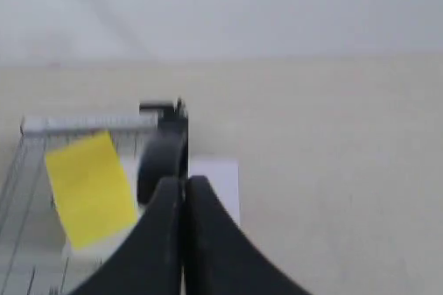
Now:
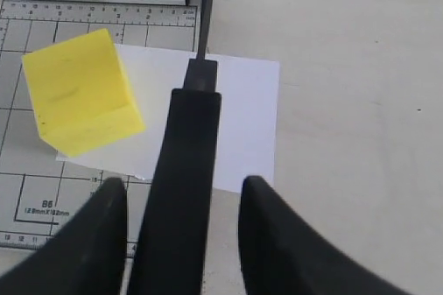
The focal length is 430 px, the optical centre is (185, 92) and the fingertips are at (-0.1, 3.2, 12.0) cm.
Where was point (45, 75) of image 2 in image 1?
[63, 167]
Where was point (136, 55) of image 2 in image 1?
[127, 165]
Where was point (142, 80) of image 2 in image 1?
[133, 182]
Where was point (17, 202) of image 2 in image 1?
out of view
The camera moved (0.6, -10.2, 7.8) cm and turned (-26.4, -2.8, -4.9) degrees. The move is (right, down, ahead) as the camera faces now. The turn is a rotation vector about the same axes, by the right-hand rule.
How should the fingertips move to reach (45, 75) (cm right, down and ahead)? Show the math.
Match in image 1: (63, 167)
Lens distortion: small
Without the rotation = (63, 167) rotated by (26.4, 2.8, 4.9) degrees = (85, -45)
Shift in y = -45 - 75 = -120 px
Pixels from centre = -45 - 92 = -137 px
Depth = (focal length * move down - pixels from centre * move ahead) / shift = (430 * (-10.2) - (-137) * 7.8) / (-120) = (-4386 - (-1068.6)) / (-120) = -3317.4 / (-120) = 27.6 cm
Right of the camera = (x - centre x) * depth / focal length = (45 - 185) * 27.6 / 430 = -9.0 cm
Down from the camera = (y - centre y) * depth / focal length = (75 - 92) * 27.6 / 430 = -1.1 cm
Offset = (right, down, depth) - fingertips = (-9.0, -1.1, 27.6) - (-0.1, 3.2, 12.0) = (-8.9, -4.3, 15.6) cm
Would the fingertips close on that exact spot? no
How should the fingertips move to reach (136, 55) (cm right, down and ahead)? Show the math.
Match in image 1: (127, 165)
Lens distortion: small
Without the rotation = (127, 165) rotated by (26.4, 2.8, 4.9) degrees = (150, -42)
Shift in y = -42 - 55 = -97 px
Pixels from centre = -42 - 92 = -134 px
Depth = (focal length * move down - pixels from centre * move ahead) / shift = (430 * (-10.2) - (-134) * 7.8) / (-97) = (-4386 - (-1045.2)) / (-97) = -3340.8 / (-97) = 34.4 cm
Right of the camera = (x - centre x) * depth / focal length = (136 - 185) * 34.4 / 430 = -3.9 cm
Down from the camera = (y - centre y) * depth / focal length = (55 - 92) * 34.4 / 430 = -3.0 cm
Offset = (right, down, depth) - fingertips = (-3.9, -3.0, 34.4) - (-0.1, 3.2, 12.0) = (-3.8, -6.2, 22.4) cm
Would the fingertips close on that exact spot? no
